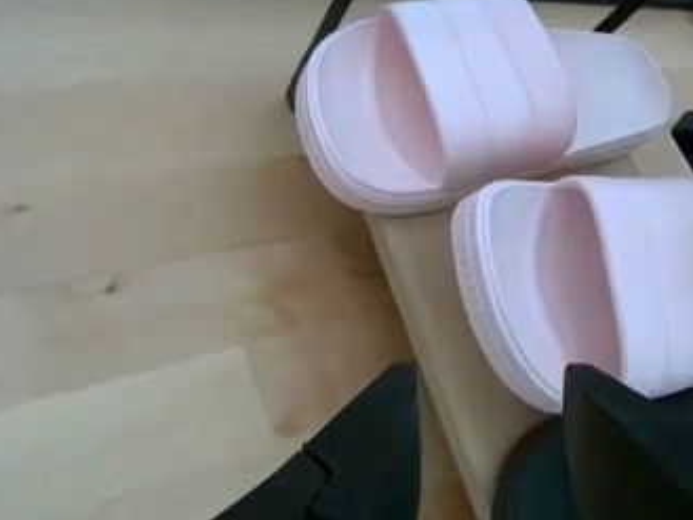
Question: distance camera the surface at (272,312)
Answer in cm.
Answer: around 33 cm

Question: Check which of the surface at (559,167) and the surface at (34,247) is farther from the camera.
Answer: the surface at (559,167)

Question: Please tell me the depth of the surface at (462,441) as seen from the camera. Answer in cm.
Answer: around 29 cm

